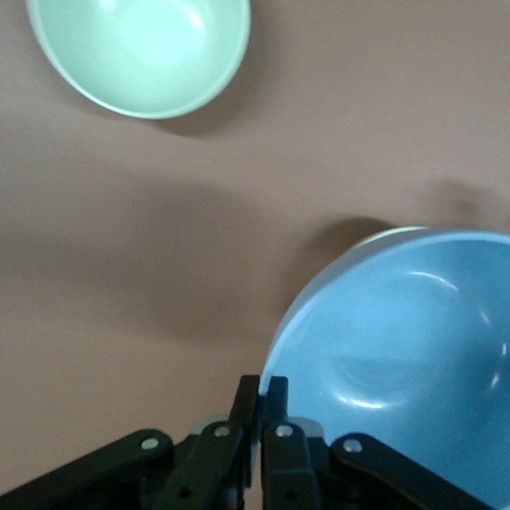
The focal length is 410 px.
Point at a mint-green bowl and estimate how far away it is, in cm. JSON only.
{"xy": [150, 58], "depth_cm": 31.1}
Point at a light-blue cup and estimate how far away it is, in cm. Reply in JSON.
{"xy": [457, 345], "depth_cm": 19.2}
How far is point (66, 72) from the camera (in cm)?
26.6
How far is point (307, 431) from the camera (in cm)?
12.7
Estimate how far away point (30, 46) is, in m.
0.306
